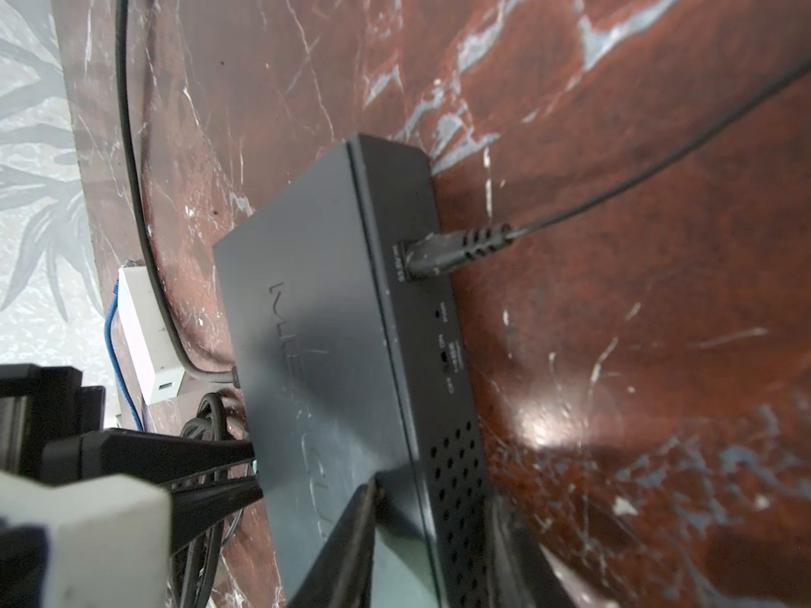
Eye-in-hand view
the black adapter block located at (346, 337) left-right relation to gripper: Left.
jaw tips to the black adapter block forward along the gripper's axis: 1.5 cm.
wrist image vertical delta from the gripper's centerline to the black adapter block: 4.0 cm up.
